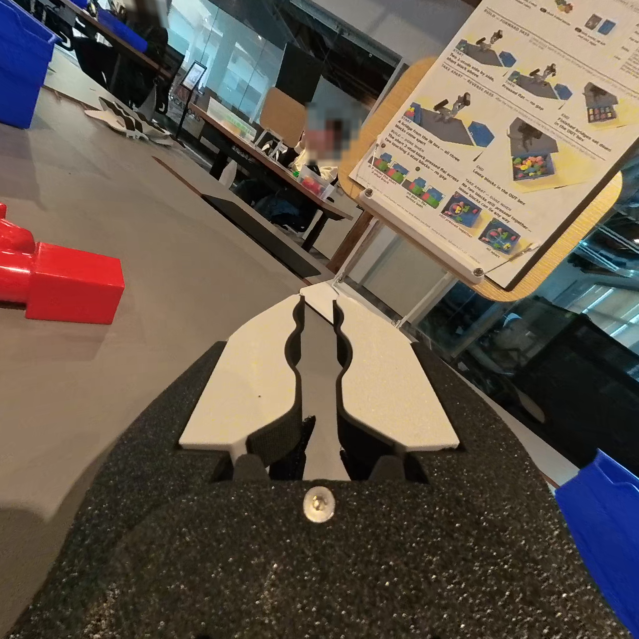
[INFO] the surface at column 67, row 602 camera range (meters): 0.040
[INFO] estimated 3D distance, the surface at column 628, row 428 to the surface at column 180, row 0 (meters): 6.766
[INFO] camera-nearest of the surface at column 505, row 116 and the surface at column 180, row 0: surface at column 505, row 116
